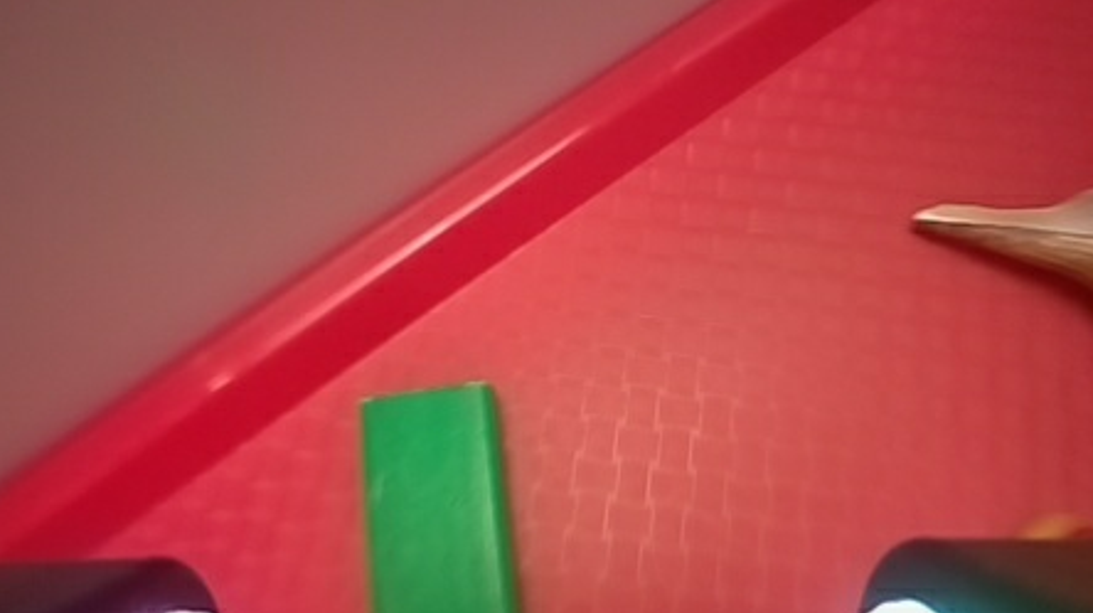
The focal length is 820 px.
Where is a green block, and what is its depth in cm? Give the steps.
Position in the image: (444, 582)
Opposite edges: (369, 550), (511, 537)
Apparent span = √((511 − 369)² + (550 − 537)²) = 143 px
Actual span ≈ 3.1 cm
Depth = focal length × actual span ÷ apparent span = 820 × 3.1 ÷ 143 = 17.8 cm
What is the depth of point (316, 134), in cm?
16.8
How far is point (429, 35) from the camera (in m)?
0.17
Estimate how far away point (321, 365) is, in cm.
19.6
